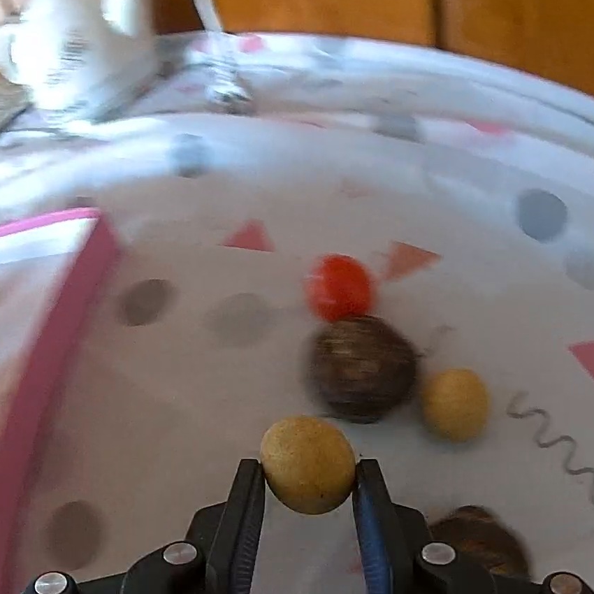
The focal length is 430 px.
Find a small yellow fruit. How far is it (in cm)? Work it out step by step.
Location: (307, 454)
Edge pixels: (307, 416), (307, 513)
Apparent size = 513 - 416 = 97 px
True size ≈ 2.7 cm
Distance = focal length · true size / apparent size = 430 · 2.7 / 97 = 12.0 cm
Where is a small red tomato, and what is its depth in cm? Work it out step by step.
Location: (337, 287)
Edge pixels: (305, 293), (370, 279)
Apparent size = √((370 - 305)² + (293 - 279)²) = 66 px
True size ≈ 2.8 cm
Distance = focal length · true size / apparent size = 430 · 2.8 / 66 = 18.2 cm
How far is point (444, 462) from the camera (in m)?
0.16
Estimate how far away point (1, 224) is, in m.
0.30
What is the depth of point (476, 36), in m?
0.25
